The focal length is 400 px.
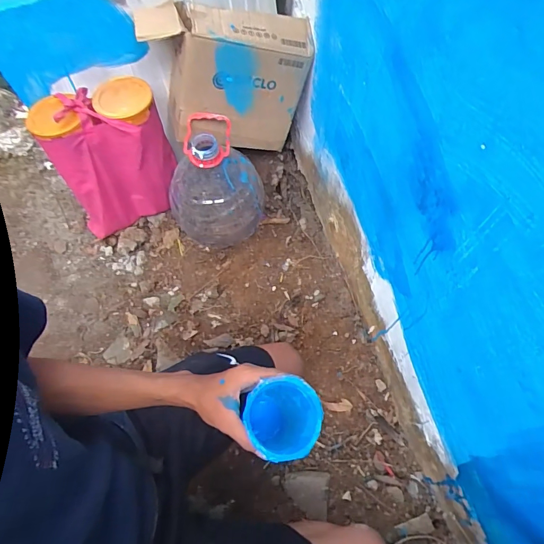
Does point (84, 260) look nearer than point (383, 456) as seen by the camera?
No

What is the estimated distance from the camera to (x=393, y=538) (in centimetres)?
69.2

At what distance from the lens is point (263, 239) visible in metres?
1.099

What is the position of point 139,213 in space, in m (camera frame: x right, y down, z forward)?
(-0.369, -0.163, 1.107)

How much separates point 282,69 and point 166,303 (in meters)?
0.625

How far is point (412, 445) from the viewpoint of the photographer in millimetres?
792

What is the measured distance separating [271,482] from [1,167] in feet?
4.025

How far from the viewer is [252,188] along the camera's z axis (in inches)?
38.70

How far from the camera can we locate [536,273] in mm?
408

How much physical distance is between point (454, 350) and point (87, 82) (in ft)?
3.250

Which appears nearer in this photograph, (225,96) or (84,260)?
(225,96)

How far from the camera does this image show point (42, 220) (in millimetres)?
1150

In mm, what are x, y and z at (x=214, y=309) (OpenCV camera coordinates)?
(-142, 94, 983)

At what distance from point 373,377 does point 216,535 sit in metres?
0.437

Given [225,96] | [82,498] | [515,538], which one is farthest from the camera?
[225,96]

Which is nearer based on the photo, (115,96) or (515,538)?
(515,538)

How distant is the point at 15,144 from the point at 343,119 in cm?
114.3

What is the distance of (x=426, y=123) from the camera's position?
53.3 centimetres

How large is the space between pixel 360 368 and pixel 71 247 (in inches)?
33.15

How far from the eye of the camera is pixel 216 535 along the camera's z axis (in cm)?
58.7

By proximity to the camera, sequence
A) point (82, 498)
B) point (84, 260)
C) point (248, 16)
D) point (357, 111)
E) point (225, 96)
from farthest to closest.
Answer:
point (84, 260), point (225, 96), point (248, 16), point (357, 111), point (82, 498)

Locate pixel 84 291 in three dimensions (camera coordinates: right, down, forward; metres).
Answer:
(-0.499, 0.051, 1.056)

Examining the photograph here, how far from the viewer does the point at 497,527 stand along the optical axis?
581mm
